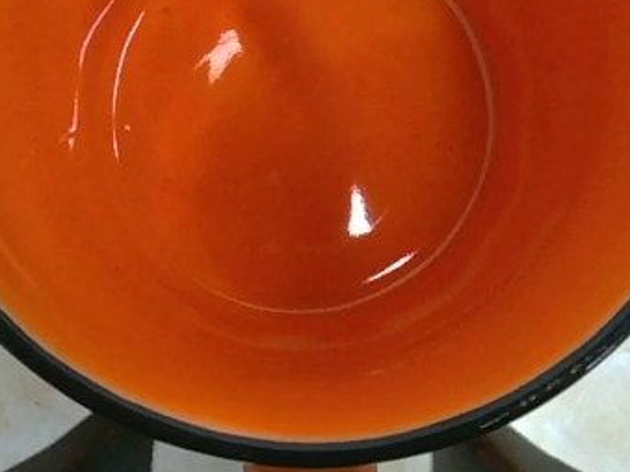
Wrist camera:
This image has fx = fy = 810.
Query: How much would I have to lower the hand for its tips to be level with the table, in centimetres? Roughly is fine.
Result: 2 centimeters
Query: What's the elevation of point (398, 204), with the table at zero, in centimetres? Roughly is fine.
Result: 2 centimeters
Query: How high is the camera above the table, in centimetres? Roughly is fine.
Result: 17 centimeters
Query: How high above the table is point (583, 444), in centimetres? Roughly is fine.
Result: 0 centimeters
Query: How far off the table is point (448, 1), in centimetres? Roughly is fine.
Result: 2 centimeters
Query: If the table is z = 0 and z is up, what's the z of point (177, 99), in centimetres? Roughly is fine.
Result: 2 centimeters
